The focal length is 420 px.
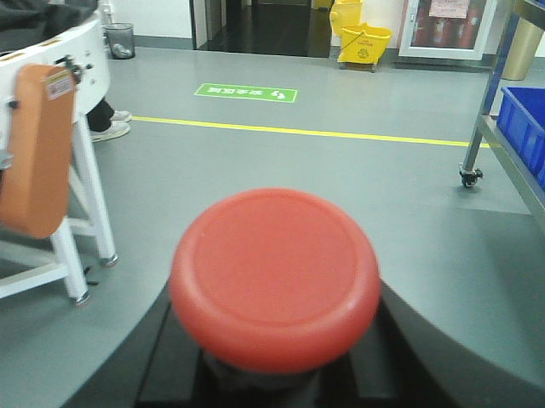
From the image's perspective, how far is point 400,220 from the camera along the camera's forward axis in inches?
74.56

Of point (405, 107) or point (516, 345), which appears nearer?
point (516, 345)

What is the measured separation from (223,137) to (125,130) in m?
0.599

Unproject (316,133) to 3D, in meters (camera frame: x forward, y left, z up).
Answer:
(2.646, -0.285, 0.360)

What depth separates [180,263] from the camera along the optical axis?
0.252ft

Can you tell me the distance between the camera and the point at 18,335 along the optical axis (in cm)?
134.1

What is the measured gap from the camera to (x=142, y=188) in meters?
2.076

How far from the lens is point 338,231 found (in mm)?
83

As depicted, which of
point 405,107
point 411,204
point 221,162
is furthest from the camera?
point 405,107

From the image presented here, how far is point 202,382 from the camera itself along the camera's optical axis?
0.077 metres

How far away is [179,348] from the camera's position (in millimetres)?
82

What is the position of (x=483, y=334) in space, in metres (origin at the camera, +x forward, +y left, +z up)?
(1.379, -0.691, -0.470)

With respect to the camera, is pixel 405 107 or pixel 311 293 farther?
pixel 405 107

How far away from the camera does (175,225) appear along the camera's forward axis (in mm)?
1826

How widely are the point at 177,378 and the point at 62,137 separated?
1.177 meters

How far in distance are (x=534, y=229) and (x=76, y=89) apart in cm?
186.9

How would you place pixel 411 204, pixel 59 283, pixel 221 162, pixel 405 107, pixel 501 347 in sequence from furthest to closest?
1. pixel 405 107
2. pixel 221 162
3. pixel 411 204
4. pixel 59 283
5. pixel 501 347

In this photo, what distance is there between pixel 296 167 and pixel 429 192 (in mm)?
687

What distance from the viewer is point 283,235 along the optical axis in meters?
0.082

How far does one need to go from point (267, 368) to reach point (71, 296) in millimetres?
1571

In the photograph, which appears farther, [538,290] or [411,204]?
[411,204]

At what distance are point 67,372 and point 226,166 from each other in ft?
4.223

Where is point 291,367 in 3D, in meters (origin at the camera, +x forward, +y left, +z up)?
(0.067, -0.003, -0.028)
